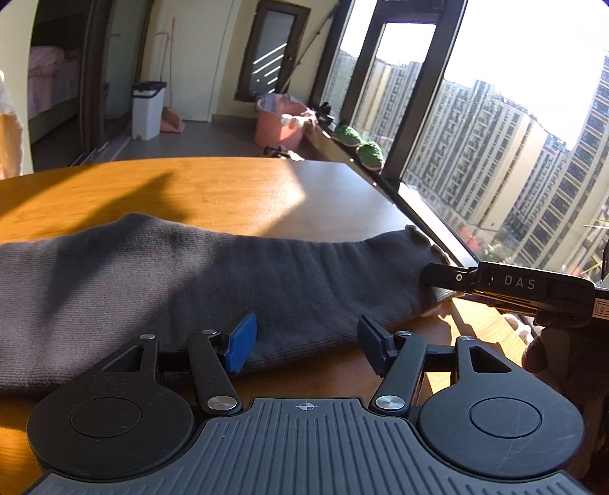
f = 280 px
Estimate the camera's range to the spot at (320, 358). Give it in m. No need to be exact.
0.17 m
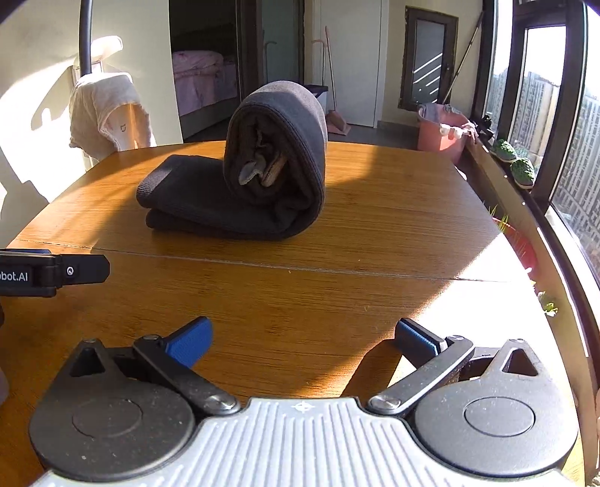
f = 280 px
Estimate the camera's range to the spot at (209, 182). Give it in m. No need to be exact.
0.22 m
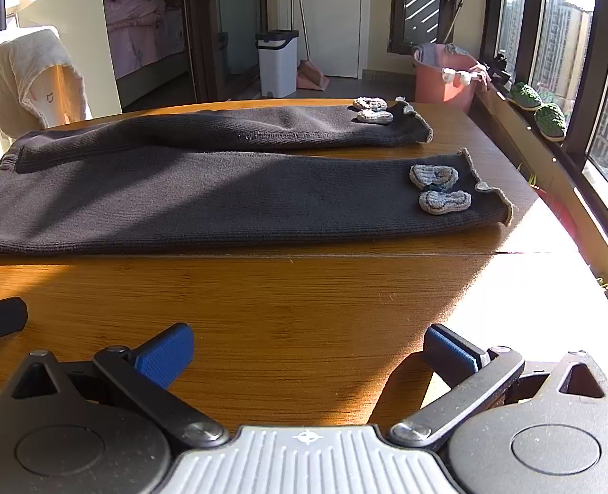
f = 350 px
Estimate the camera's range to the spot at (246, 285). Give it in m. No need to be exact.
0.18 m
